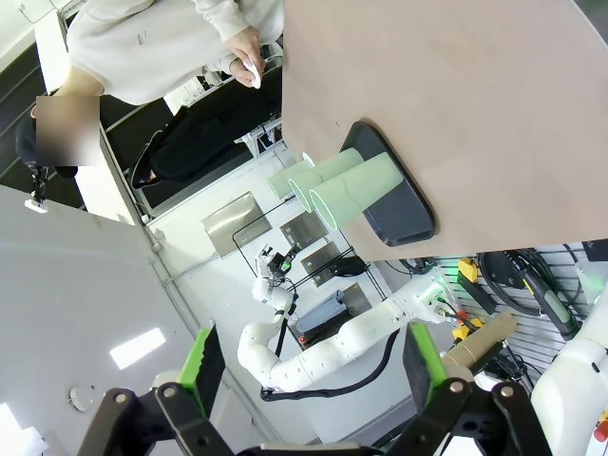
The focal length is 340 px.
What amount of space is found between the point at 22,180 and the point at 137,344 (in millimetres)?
2220

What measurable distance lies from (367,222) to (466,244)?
46.1cm

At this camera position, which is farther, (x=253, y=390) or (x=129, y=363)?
(x=253, y=390)

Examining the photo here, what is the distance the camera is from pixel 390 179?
1.936 feet

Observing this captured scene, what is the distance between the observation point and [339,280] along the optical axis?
4.415 metres

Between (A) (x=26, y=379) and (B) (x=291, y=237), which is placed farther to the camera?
(B) (x=291, y=237)

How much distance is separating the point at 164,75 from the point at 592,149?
922 mm

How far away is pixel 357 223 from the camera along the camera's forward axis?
42.66 inches

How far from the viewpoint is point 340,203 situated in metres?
0.565

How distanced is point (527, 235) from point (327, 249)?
4.117 meters

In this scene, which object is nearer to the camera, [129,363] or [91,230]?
[129,363]

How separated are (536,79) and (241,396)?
4.541 metres

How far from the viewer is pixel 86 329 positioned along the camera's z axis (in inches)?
79.76

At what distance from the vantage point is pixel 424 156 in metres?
0.507

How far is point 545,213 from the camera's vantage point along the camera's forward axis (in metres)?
0.325

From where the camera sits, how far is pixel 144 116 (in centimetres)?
403.9

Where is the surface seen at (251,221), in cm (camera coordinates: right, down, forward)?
(-74.7, -21.0, 457.7)

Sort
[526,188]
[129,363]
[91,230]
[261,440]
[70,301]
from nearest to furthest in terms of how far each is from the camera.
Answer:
[526,188] < [70,301] < [129,363] < [91,230] < [261,440]

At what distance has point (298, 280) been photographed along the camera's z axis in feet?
14.345

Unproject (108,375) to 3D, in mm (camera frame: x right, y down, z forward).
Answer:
(-1360, 948, 1959)

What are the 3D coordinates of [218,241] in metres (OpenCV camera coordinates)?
(-1.178, 0.057, 4.514)

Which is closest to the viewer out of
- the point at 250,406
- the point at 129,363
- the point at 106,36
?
the point at 106,36

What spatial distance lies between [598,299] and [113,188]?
13.795ft
